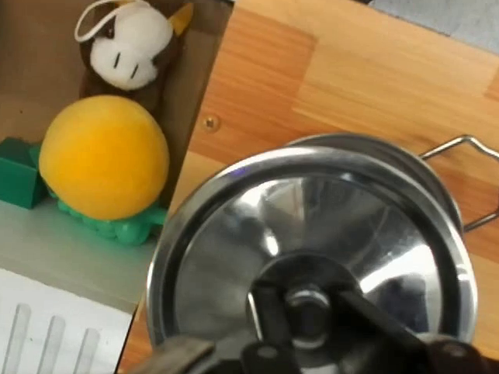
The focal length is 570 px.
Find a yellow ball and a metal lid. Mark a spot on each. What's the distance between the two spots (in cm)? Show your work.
Yellow ball: at (104, 148), depth ≈ 28.3 cm
Metal lid: at (310, 216), depth ≈ 17.5 cm
Offset in the image plane ≈ 9.7 cm
Depth offset = 28.3 - 17.5 = 10.8 cm
Total distance = √(offset in the image plane² + depth offset²) = √(9.7² + 10.8²) = 14.5 cm
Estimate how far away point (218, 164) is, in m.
0.256
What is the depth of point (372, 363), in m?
0.144
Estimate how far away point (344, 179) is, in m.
0.171
